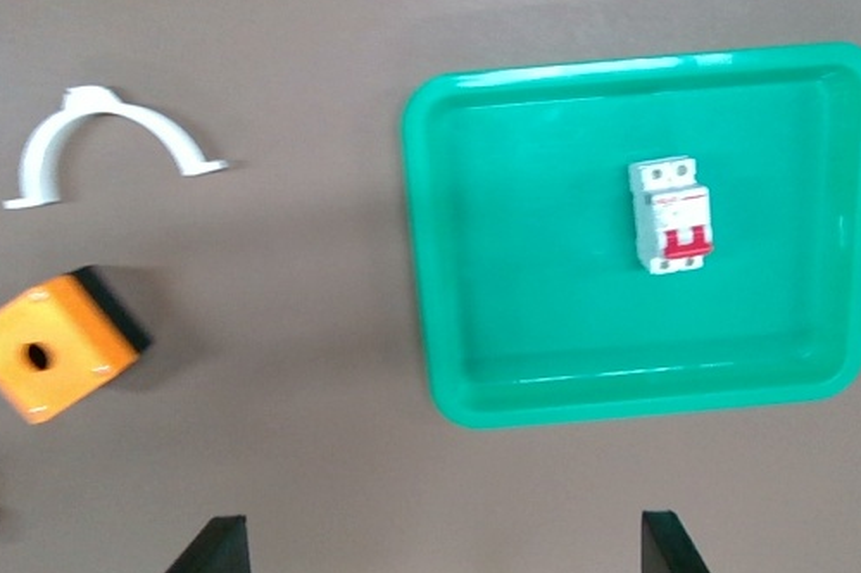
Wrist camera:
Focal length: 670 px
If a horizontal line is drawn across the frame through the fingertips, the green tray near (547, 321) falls above it.
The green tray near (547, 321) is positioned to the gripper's right.
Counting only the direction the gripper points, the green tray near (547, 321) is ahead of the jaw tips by 0.357 m.
